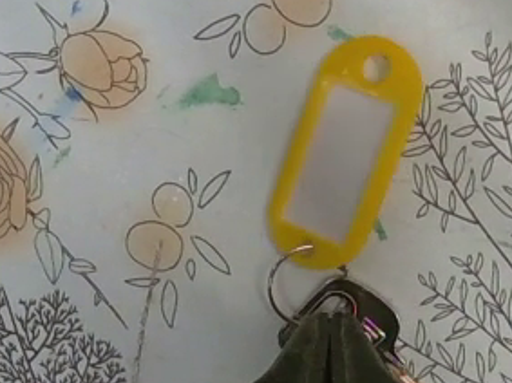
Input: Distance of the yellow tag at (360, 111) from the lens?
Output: around 14.6 centimeters
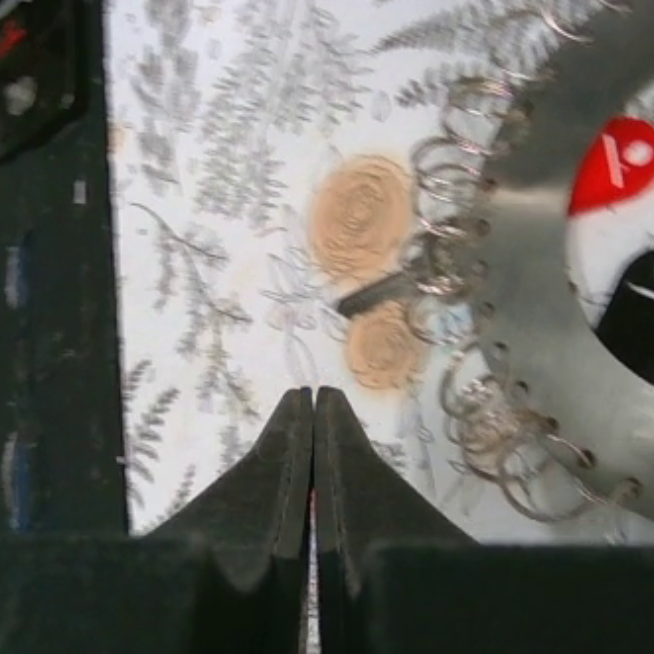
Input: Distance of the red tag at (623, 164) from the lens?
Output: around 19.0 centimeters
